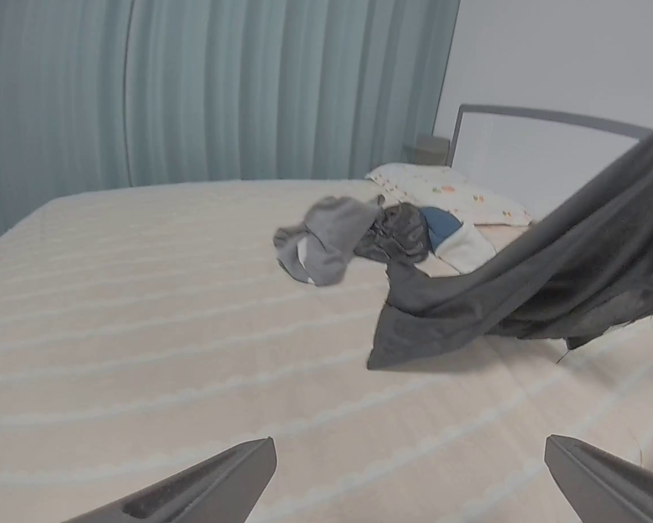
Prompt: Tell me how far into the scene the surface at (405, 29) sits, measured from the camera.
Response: 1.41 m.

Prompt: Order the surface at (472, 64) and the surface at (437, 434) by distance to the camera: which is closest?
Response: The surface at (437, 434).

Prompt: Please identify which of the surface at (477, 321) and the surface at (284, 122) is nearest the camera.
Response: The surface at (477, 321).

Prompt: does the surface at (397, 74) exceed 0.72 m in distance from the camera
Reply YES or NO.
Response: YES.

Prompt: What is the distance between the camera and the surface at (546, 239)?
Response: 0.23 m.

